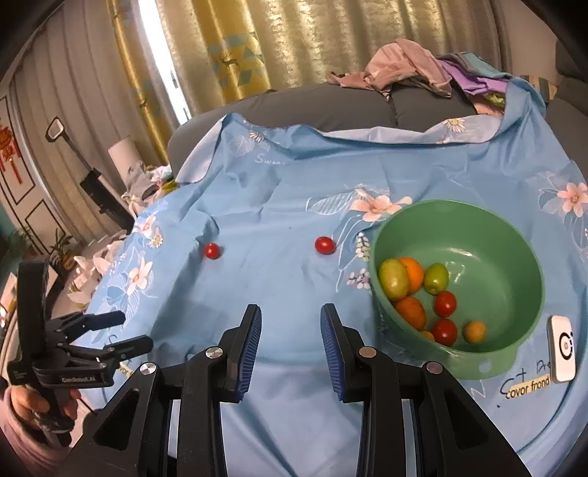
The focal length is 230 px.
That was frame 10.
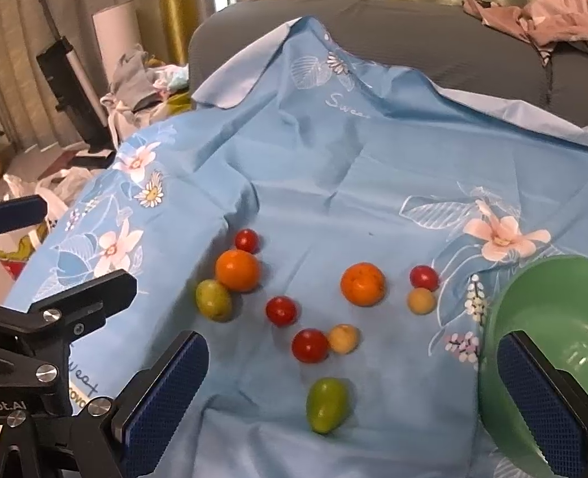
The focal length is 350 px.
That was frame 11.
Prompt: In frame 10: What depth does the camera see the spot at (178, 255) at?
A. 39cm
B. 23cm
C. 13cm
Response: A.

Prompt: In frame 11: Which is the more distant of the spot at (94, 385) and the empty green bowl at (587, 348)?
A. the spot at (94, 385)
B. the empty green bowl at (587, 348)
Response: A.

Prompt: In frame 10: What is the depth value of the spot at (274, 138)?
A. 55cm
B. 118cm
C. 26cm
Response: A.

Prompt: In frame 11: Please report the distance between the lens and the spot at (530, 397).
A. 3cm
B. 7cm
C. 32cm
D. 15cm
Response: B.

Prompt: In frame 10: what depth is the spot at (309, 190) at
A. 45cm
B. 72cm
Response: A.

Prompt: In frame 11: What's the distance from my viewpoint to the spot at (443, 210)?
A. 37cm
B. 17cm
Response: A.

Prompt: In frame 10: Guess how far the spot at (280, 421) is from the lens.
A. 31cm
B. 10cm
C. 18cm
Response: C.

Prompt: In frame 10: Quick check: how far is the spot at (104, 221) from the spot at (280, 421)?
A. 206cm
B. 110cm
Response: A.

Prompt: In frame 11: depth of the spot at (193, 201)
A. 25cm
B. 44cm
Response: B.

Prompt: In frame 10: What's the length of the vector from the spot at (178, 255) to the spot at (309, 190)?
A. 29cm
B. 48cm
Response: A.

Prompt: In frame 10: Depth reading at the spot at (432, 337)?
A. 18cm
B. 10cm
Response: A.

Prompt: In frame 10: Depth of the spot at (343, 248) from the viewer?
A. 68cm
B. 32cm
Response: B.

